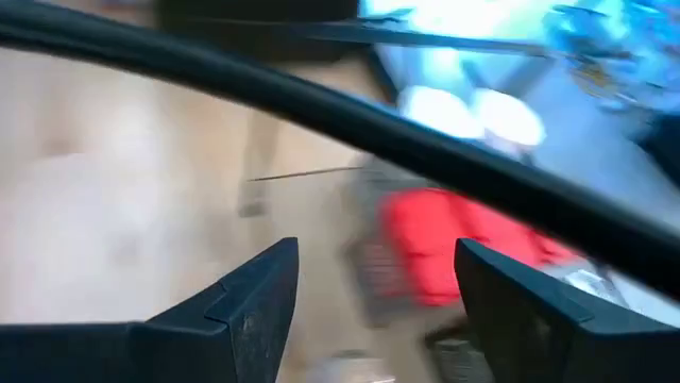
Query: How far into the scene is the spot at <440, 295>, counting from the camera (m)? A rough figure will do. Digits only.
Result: 0.18
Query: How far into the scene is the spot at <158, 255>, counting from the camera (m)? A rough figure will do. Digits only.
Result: 0.26
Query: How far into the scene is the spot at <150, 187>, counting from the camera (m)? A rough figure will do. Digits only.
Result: 0.28
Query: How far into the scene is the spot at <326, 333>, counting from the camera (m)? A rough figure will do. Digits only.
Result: 0.23
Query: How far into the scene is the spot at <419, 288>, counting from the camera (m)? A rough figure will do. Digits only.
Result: 0.18
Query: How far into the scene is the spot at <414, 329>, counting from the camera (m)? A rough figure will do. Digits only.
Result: 0.25
